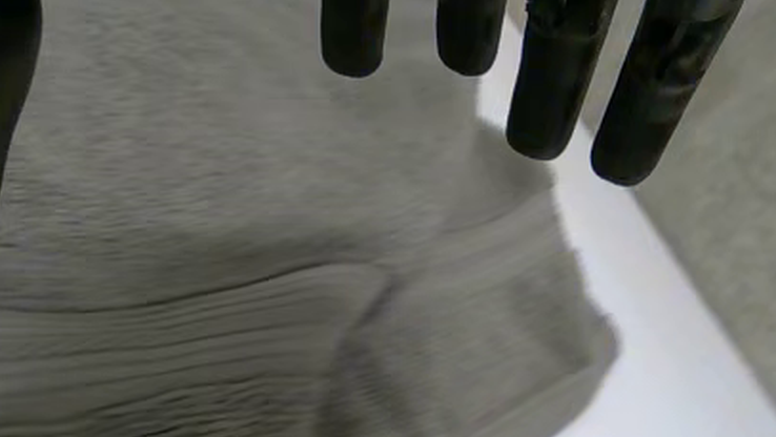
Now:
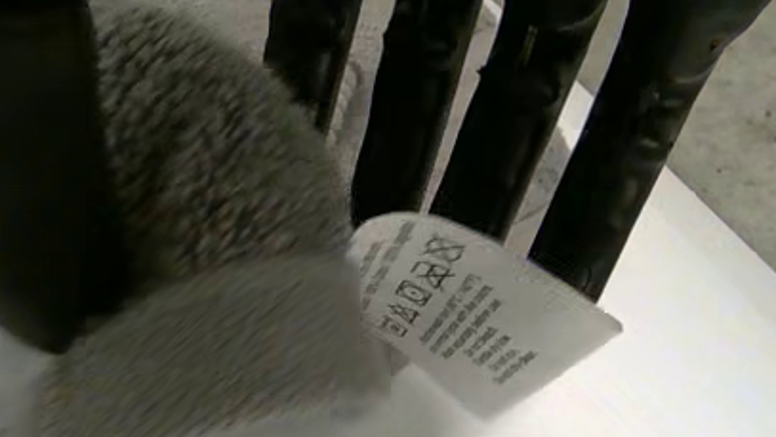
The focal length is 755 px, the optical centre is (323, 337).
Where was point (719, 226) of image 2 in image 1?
[735, 363]
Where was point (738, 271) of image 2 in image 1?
[739, 418]
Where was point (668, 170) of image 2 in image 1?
[699, 298]
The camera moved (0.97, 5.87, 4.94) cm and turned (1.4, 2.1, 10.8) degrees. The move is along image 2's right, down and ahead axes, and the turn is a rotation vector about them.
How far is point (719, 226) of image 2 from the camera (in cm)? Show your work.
In image 1: (735, 363)
Lens distortion: small
Corrected for the turn = (735, 363) rotated by (-1.4, -2.1, -10.8) degrees = (699, 307)
Shift in y = 307 - 226 = 81 px
Pixels from centre = 307 - 337 = -30 px
Depth = (focal length * move down - pixels from centre * move ahead) / shift = (755 * 5.87 - (-30) * 4.94) / 81 = (4431.85 - (-148.2)) / 81 = 4580.05 / 81 = 56.5 cm
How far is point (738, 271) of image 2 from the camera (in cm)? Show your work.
In image 1: (739, 418)
Lens distortion: small
Corrected for the turn = (739, 418) rotated by (-1.4, -2.1, -10.8) degrees = (714, 359)
Shift in y = 359 - 271 = 88 px
Pixels from centre = 359 - 337 = 22 px
Depth = (focal length * move down - pixels from centre * move ahead) / shift = (755 * 5.87 - 22 * 4.94) / 88 = (4431.85 - 108.68) / 88 = 4323.17 / 88 = 49.1 cm
